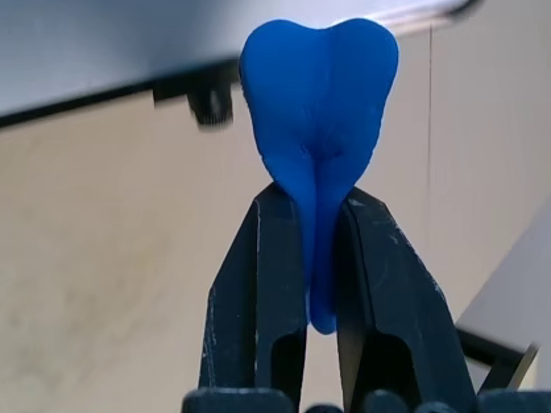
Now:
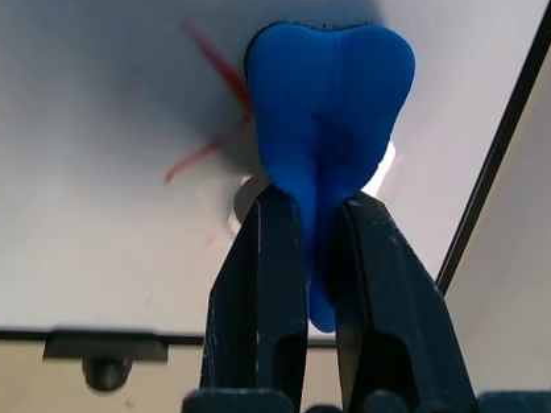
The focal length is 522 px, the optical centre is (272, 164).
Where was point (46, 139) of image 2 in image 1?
out of view
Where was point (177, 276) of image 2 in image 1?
out of view
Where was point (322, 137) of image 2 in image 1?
moved
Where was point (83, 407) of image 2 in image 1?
[218, 238]
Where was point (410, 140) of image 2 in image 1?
out of view
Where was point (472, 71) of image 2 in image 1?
out of view
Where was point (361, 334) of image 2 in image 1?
on the gripper
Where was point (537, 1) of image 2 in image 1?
out of view
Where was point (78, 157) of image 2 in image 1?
out of view
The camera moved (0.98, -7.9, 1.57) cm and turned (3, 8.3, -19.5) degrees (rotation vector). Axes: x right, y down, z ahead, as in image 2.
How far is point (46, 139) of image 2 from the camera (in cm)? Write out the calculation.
Match in image 1: out of view, so can't triangulate
Depth ≈ 11.7 cm
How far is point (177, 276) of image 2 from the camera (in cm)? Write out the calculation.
Match in image 1: out of view, so can't triangulate
Depth ≈ 13.9 cm
